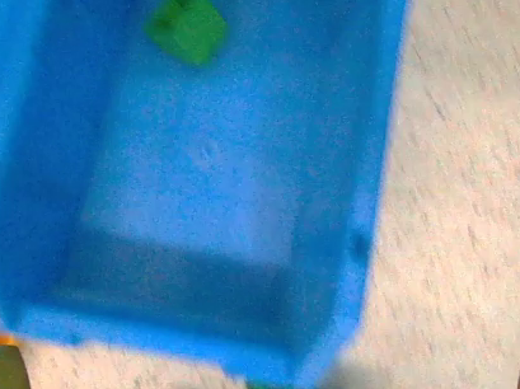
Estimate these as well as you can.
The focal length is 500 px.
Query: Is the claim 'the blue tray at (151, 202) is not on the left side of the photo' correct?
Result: no
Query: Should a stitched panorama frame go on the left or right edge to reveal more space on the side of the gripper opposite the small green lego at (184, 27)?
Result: right
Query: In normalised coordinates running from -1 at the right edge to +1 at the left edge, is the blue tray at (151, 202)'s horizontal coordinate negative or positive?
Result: positive
